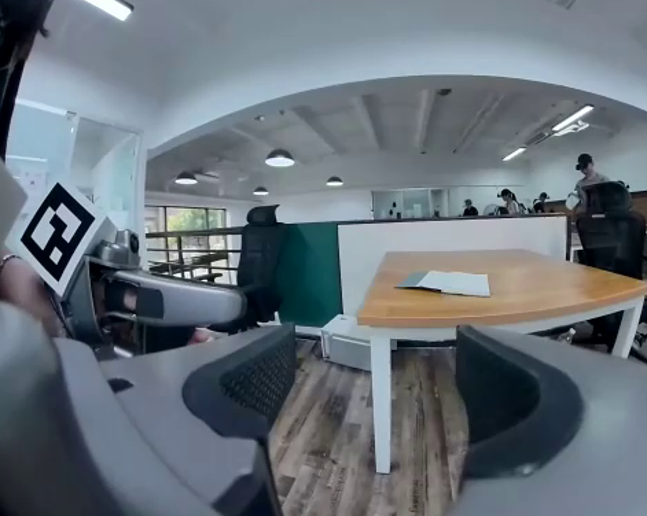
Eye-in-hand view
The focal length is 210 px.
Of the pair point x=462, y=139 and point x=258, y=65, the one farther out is point x=462, y=139.
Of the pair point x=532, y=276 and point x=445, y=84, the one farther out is point x=445, y=84.
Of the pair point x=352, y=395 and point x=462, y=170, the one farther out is point x=462, y=170.
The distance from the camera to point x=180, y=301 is 14.4 cm.
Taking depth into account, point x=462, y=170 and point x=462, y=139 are 112.5 cm apart.
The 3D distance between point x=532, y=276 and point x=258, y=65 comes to 279.1 cm.
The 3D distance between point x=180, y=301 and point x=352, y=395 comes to 131.9 cm.
